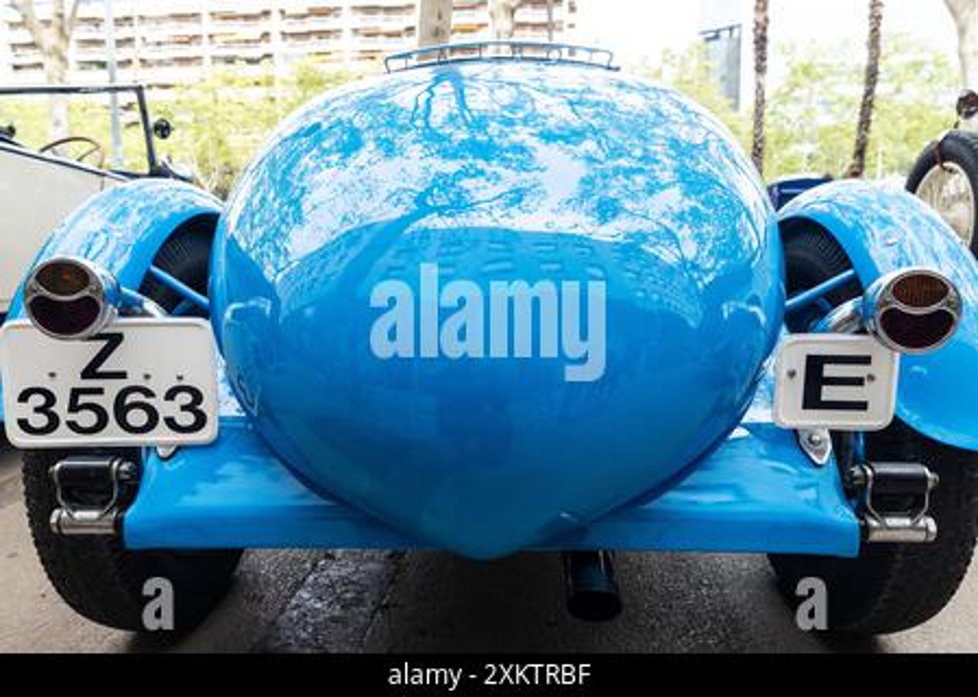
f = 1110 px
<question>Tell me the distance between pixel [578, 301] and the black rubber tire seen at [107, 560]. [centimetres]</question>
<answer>The distance is about 107.6 cm.</answer>
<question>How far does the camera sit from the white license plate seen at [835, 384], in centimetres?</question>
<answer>I'd say 168.7 cm.</answer>
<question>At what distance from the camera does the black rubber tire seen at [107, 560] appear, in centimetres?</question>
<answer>Somewhere near 200.7 cm.</answer>
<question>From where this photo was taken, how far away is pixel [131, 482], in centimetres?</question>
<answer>The depth is 181.4 cm.</answer>
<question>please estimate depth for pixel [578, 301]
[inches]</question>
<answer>It's 57.1 in away.</answer>
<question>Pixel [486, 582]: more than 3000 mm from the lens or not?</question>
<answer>no</answer>
